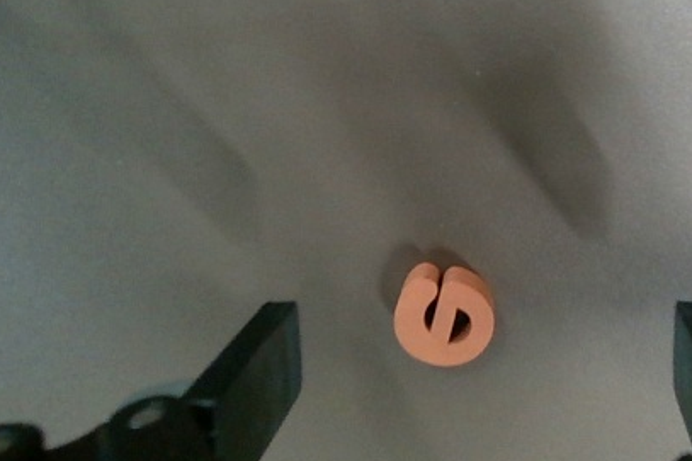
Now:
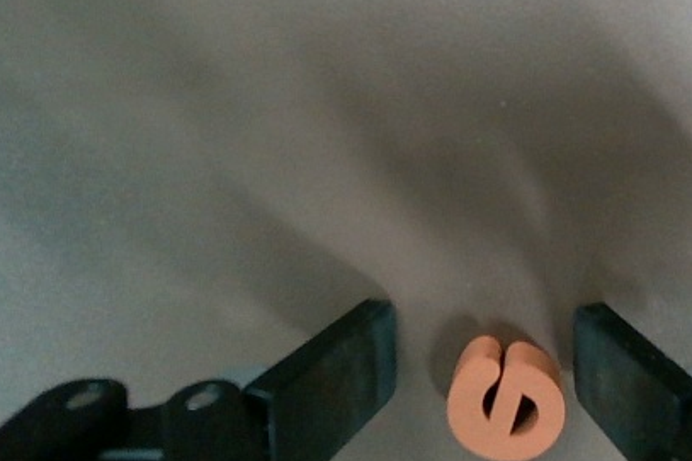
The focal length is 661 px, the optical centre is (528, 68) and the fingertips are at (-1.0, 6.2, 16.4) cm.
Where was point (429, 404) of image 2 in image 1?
[378, 319]
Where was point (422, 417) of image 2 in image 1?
[372, 330]
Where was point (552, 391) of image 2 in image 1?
[483, 306]
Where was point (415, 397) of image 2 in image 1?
[366, 313]
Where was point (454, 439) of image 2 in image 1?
[400, 348]
